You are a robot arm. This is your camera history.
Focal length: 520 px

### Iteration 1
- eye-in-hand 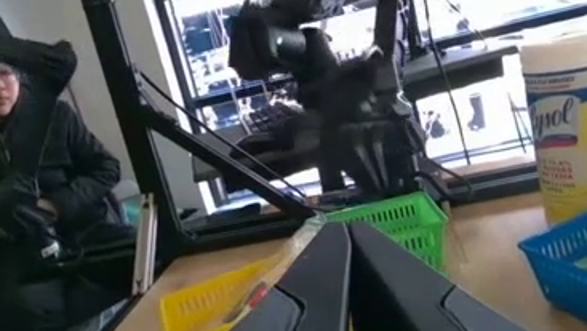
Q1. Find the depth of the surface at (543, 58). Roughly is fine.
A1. about 51 centimetres

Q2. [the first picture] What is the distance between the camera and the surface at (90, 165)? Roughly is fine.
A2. about 178 centimetres


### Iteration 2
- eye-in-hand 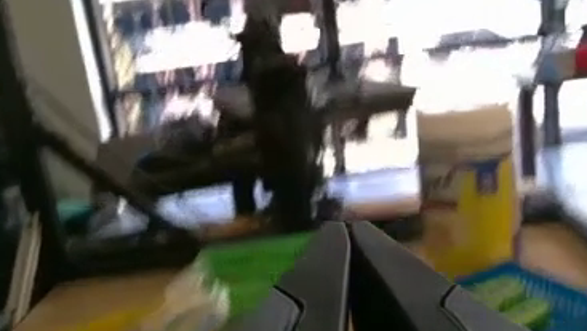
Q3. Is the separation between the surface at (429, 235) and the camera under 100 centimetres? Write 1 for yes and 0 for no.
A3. 1

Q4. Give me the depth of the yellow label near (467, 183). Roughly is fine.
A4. about 52 centimetres

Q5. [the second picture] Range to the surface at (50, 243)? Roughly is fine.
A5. about 75 centimetres

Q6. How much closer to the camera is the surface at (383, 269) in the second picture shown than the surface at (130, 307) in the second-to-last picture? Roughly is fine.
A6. 59 centimetres

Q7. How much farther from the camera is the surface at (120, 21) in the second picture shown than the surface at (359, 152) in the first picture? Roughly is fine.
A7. 286 centimetres

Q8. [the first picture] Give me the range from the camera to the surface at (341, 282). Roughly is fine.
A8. about 8 centimetres

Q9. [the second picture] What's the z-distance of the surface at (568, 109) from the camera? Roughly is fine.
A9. about 332 centimetres

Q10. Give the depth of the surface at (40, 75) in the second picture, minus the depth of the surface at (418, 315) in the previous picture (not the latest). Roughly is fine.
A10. 323 centimetres

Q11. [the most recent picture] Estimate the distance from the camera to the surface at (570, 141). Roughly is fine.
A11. about 337 centimetres

